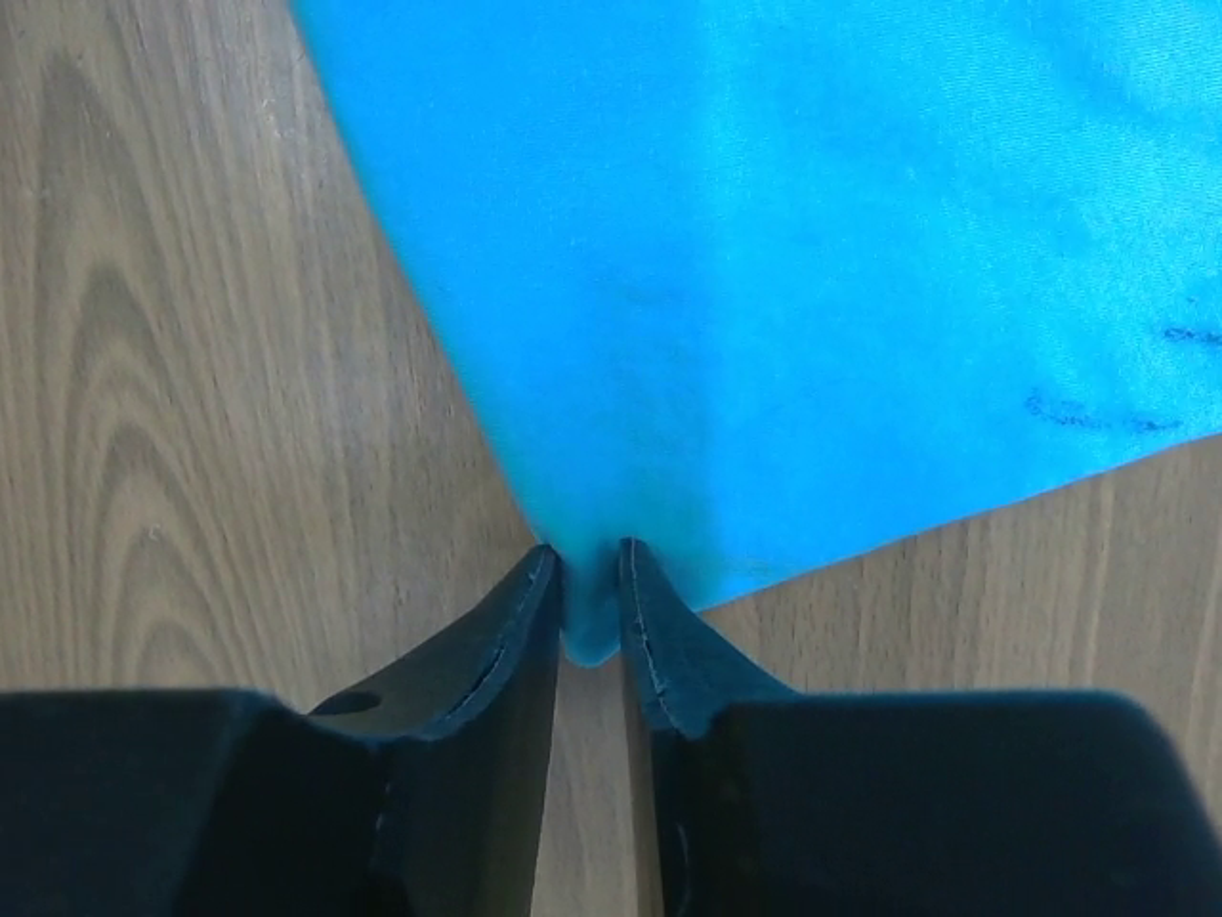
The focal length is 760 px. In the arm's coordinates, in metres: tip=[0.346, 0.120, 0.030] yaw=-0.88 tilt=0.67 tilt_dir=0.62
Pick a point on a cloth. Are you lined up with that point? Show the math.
Cloth: pixel (795, 285)
Spot straight below the gripper: (588, 558)
Error right in the picture: about 0.038 m
Error up in the picture: about 0.053 m
Picture right, in the arm's axes = (cos(yaw), sin(yaw)) = (cos(-0.88), sin(-0.88)) = (0.637, -0.771)
Picture up, in the arm's axes = (-sin(yaw), cos(yaw)) = (0.771, 0.637)
Move = error right * picture right + error up * picture up = 0.038 * (0.637, -0.771) + 0.053 * (0.771, 0.637) = (0.065, 0.004) m
Target = tip + move = (0.346, 0.120) + (0.065, 0.004) = (0.411, 0.124) m
Distance to move = sqrt(0.065^2 + 0.004^2) = 0.065 m
Lined up (within 0.02 m)? 0.065 >= 0.02, so no
